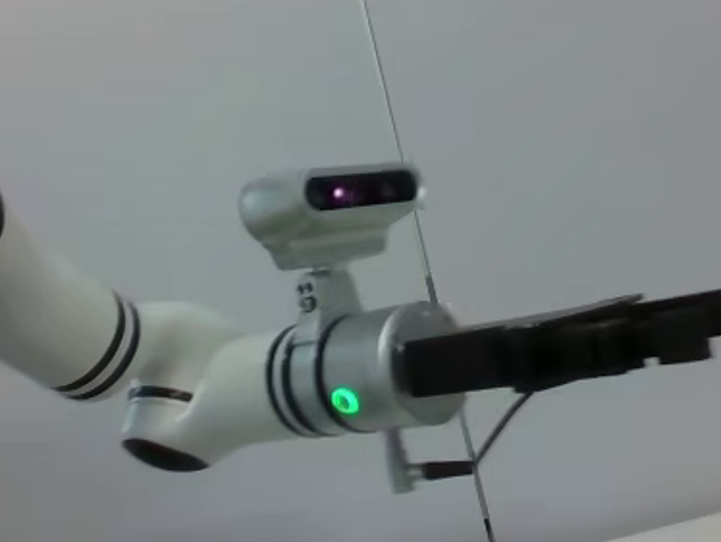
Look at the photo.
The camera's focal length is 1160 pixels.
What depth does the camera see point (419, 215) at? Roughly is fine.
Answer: 85 cm
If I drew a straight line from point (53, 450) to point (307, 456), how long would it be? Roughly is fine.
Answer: 18 cm
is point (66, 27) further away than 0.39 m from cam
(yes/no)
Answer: yes
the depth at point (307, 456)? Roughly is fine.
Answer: 86 cm
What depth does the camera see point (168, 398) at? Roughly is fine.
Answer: 60 cm
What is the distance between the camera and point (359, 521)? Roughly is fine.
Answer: 86 cm
